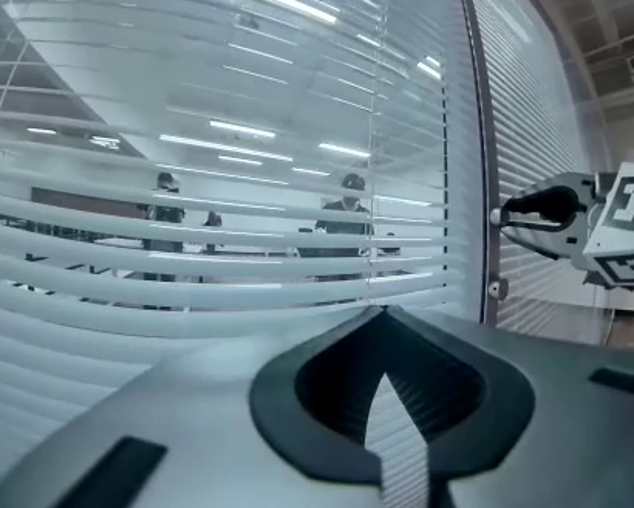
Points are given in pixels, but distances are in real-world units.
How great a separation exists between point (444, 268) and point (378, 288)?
9.2 cm

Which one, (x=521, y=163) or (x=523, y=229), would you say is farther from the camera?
(x=521, y=163)

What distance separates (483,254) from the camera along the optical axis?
0.853 feet

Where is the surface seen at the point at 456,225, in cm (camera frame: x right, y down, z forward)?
(16.5, -2.9, 24.3)

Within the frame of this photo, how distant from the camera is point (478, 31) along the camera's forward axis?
223mm

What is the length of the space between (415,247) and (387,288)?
5.3 cm

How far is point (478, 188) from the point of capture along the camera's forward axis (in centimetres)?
24.9

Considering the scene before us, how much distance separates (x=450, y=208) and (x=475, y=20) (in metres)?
0.381

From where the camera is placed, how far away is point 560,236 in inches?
5.93

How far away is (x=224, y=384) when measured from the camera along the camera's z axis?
18.4cm

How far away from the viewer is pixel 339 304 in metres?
0.210

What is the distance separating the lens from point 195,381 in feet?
0.583

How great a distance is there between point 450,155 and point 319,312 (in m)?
0.230

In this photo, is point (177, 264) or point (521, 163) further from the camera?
point (521, 163)

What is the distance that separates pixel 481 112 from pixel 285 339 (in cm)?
37.4

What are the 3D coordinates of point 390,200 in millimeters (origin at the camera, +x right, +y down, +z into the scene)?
(70, -51, 215)

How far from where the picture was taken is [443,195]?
234 mm

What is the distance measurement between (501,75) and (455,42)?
0.439 feet

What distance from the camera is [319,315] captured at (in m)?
0.202

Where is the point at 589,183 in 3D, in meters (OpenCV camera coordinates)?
(0.276, -0.057, 0.128)

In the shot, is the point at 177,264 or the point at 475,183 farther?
the point at 475,183
